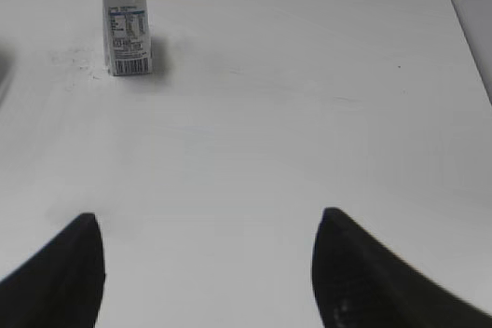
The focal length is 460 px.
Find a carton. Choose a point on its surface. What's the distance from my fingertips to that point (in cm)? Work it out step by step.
Where the fingertips would meet: at (211, 249), depth ≈ 12.1 cm
Carton: at (126, 25), depth ≈ 41.0 cm
Ahead = object depth − fingertip depth = 41.0 − 12.1 = 28.9 cm
Right of the fingertips ≈ -7.9 cm
Down from the fingertips ≈ -14.0 cm
Total distance = √(ahead² + right² + down²) = √(28.9² + (-7.9)² + (-14.0)²) = 33.1 cm
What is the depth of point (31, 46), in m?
0.476
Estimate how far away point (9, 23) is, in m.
0.499
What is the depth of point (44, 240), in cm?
33.1
